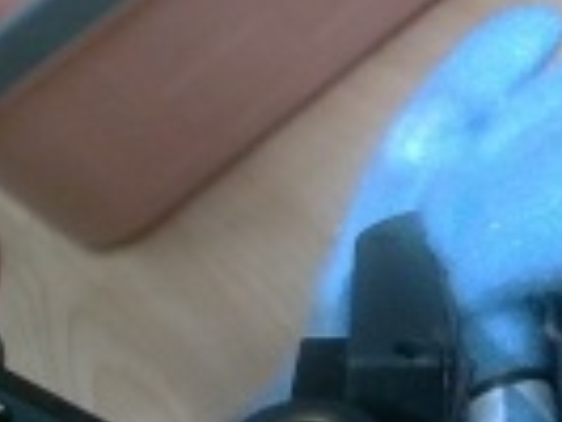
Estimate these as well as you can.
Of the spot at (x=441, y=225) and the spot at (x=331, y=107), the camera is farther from the spot at (x=331, y=107).
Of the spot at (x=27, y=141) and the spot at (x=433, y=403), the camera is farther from the spot at (x=27, y=141).
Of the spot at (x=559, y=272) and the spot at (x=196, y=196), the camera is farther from the spot at (x=196, y=196).
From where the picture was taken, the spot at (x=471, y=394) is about 9 centimeters away.
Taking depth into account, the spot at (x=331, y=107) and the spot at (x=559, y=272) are 22 centimeters apart.
